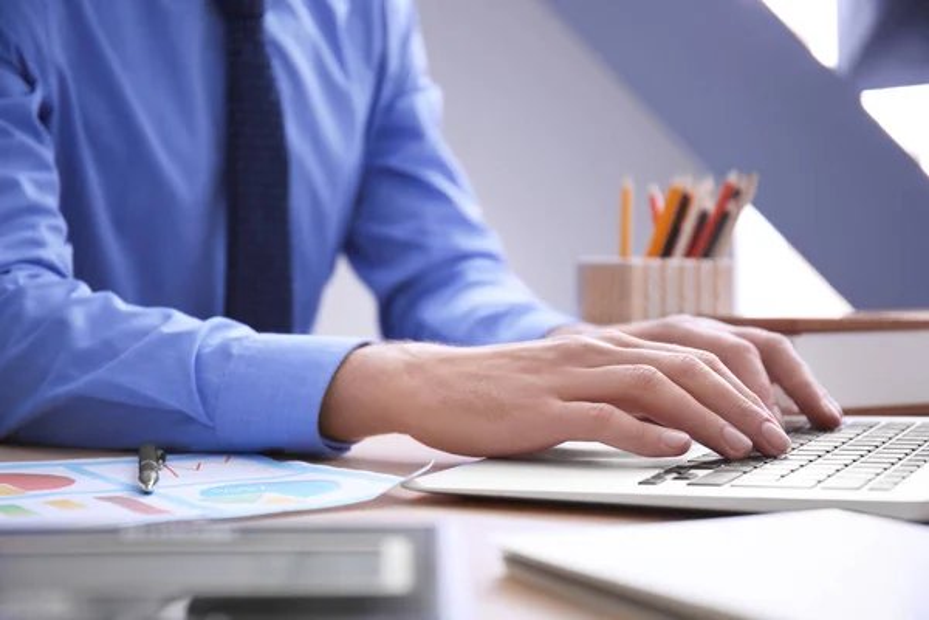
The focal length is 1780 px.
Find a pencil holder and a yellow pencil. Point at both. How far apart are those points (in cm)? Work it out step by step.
Pencil holder: at (652, 289), depth ≈ 109.4 cm
Yellow pencil: at (626, 219), depth ≈ 118.1 cm
Offset across the image ≈ 4.8 cm
Depth offset = 118.1 − 109.4 = 8.7 cm
Straight-line distance = √(offset across the image² + depth offset²) = √(4.8² + 8.7²) = 9.9 cm
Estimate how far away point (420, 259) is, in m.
0.96
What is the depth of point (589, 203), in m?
1.47
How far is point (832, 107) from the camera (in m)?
1.15
